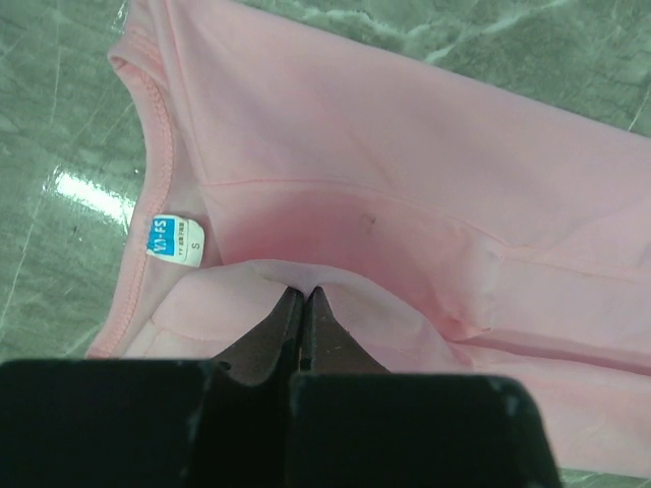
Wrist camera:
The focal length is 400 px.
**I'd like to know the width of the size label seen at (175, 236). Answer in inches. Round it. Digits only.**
1

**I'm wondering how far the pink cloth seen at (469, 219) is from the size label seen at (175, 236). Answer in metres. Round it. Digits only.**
0.17

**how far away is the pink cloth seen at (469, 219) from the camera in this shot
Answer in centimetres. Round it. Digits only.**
24

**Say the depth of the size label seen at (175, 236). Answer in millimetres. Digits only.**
207

